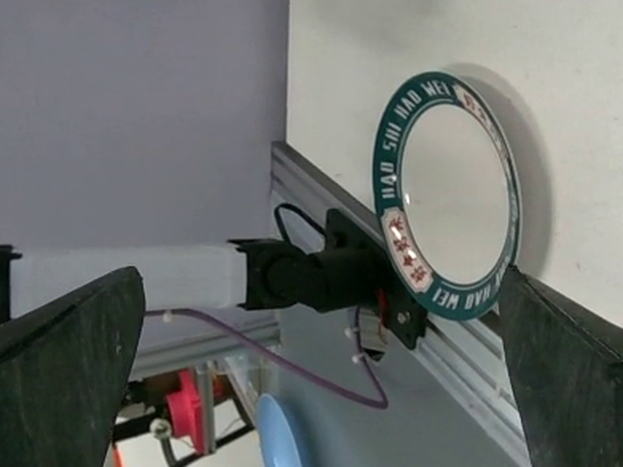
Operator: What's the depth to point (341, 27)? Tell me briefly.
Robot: Looking through the camera, point (341, 27) is about 0.654 metres away.
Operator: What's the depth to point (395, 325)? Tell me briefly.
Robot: Looking through the camera, point (395, 325) is about 0.622 metres away.
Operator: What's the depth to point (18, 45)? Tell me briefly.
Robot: Looking through the camera, point (18, 45) is about 0.706 metres away.
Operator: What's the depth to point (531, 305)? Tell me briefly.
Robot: Looking through the camera, point (531, 305) is about 0.123 metres away.
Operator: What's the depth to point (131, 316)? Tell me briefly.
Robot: Looking through the camera, point (131, 316) is about 0.145 metres away.
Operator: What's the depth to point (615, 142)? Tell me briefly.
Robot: Looking through the camera, point (615, 142) is about 0.360 metres away.
